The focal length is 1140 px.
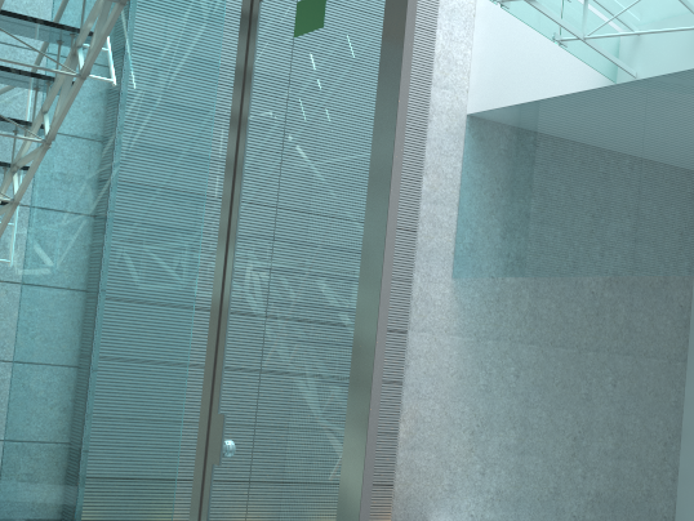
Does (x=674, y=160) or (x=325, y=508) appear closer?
(x=325, y=508)

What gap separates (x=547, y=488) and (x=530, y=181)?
7.42 ft

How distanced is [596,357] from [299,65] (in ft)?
18.1

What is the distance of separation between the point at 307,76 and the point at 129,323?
1.25 m

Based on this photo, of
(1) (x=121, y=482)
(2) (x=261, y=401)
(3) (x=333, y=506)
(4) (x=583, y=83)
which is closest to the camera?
(3) (x=333, y=506)

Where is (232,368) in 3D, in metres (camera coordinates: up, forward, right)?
(-0.30, 3.18, -0.32)

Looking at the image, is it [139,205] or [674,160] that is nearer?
[139,205]

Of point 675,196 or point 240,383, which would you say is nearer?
point 240,383

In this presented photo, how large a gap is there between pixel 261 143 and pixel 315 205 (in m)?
0.38

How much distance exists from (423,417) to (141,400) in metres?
3.80

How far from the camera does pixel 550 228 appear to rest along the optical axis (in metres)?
6.69

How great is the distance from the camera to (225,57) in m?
3.48

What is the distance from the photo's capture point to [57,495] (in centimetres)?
424

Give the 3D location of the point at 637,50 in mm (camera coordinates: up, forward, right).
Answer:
(1143, 6285, 1587)

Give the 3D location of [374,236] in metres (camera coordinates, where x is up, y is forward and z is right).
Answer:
(0.05, 2.65, 0.06)

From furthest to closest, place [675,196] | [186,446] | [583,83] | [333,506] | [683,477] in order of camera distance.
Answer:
[683,477], [583,83], [675,196], [186,446], [333,506]

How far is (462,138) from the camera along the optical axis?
7476 millimetres

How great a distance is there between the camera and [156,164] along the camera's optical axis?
12.6 ft

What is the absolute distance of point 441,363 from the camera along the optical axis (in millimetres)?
7351

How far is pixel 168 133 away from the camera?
378 centimetres

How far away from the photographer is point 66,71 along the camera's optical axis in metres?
4.21

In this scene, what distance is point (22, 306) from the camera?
4873mm

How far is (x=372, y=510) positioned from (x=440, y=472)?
0.70 meters
